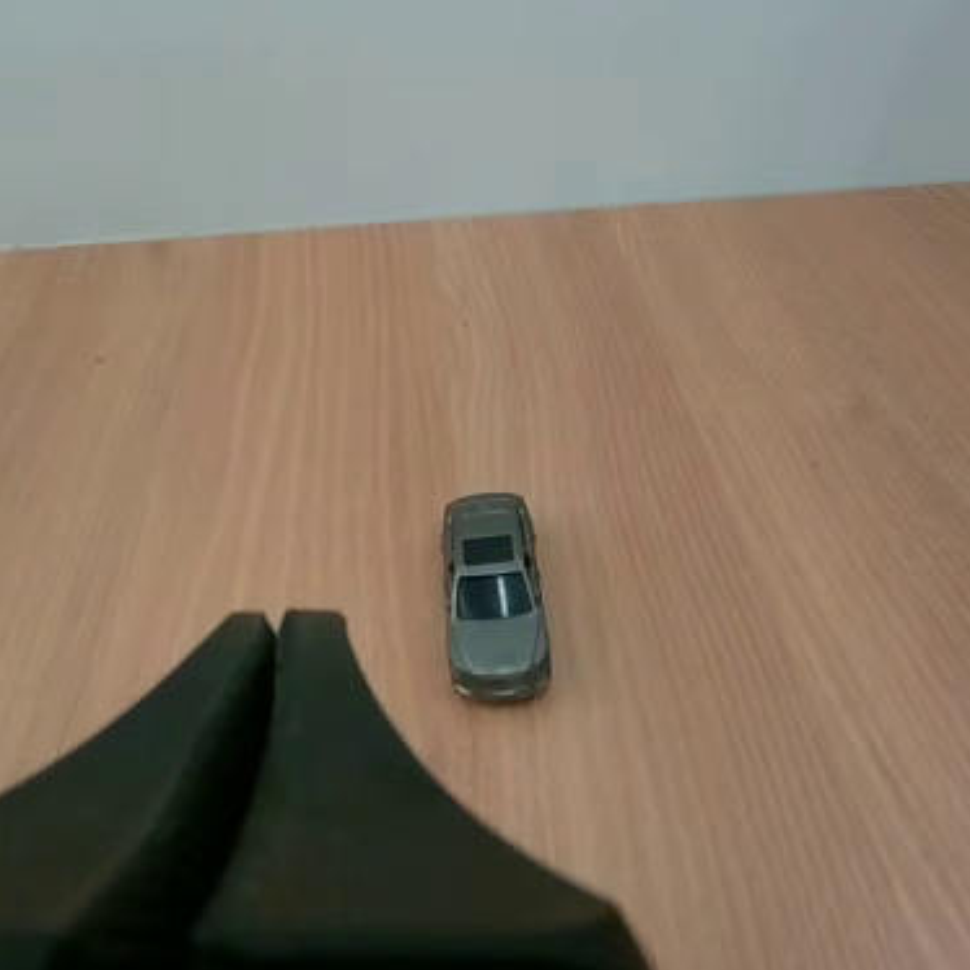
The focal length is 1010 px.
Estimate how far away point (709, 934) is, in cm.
21.1
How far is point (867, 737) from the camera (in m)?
0.25
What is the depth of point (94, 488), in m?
0.34
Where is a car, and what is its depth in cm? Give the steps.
Position in the image: (496, 595)
Edges: (444, 600), (540, 593)
Size in pixels = √((540 − 444)² + (600 − 593)²) = 96 px
Physical size ≈ 2.6 cm
Distance = focal length × physical size ÷ size in pixels = 1010 × 2.6 ÷ 96 = 27.4 cm
